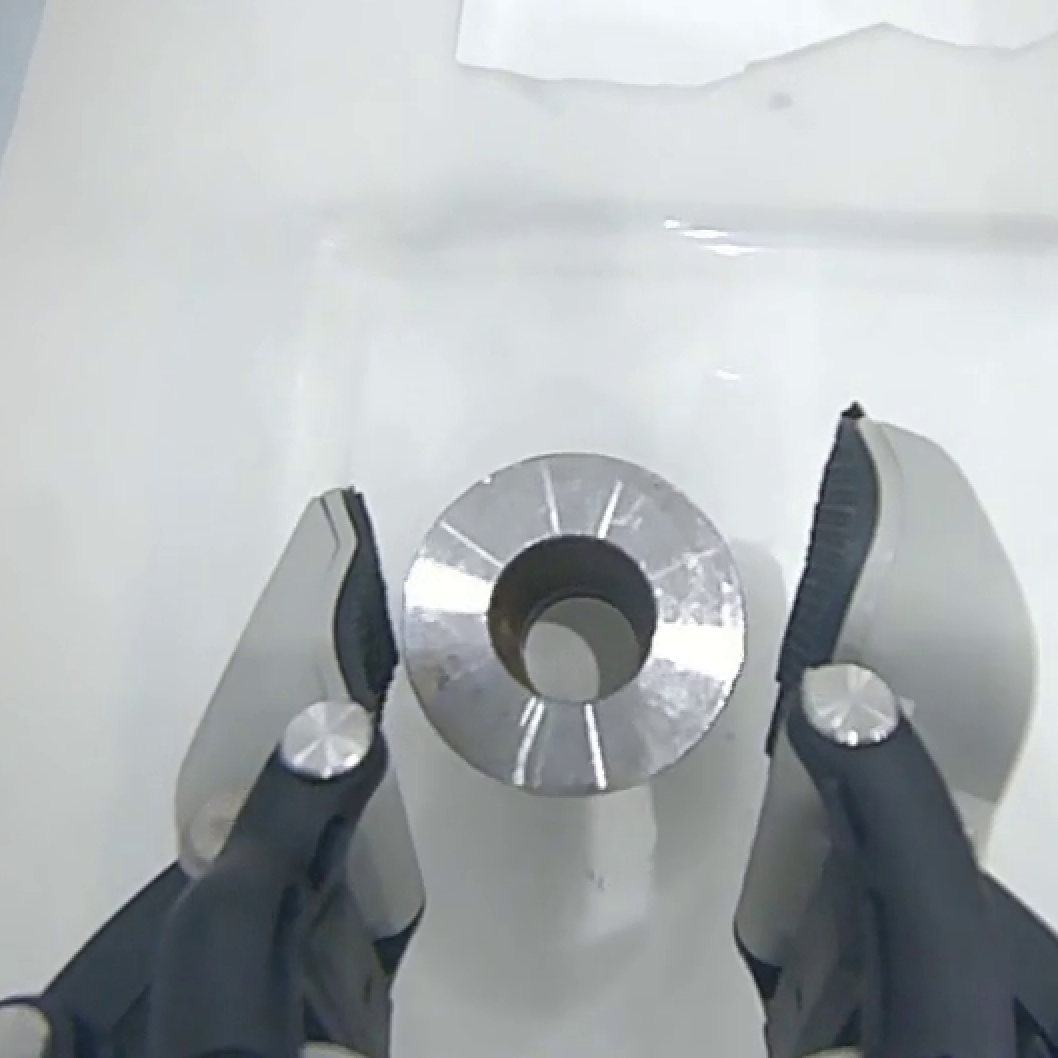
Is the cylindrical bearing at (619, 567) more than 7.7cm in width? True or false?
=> False.
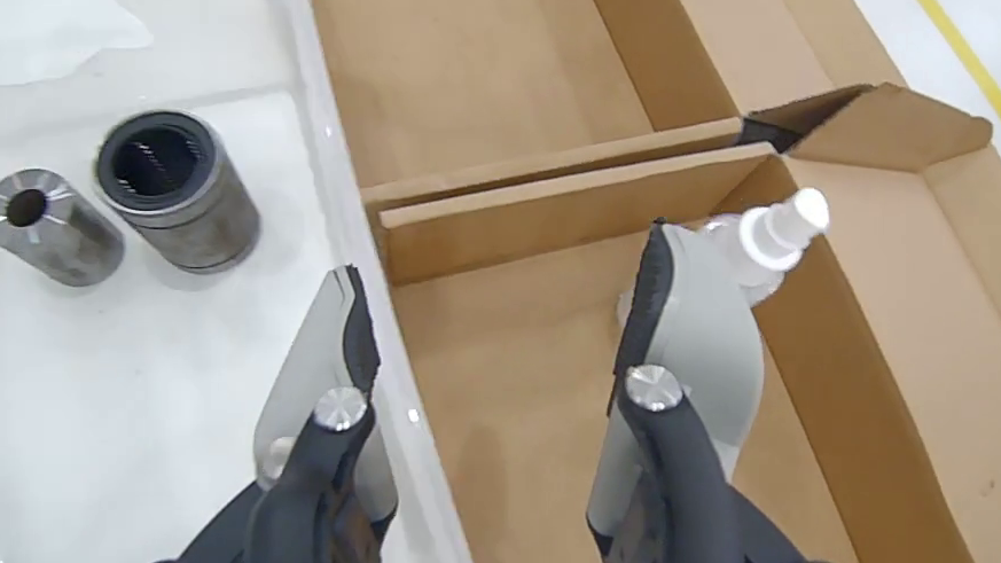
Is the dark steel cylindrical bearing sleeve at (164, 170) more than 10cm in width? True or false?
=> False.
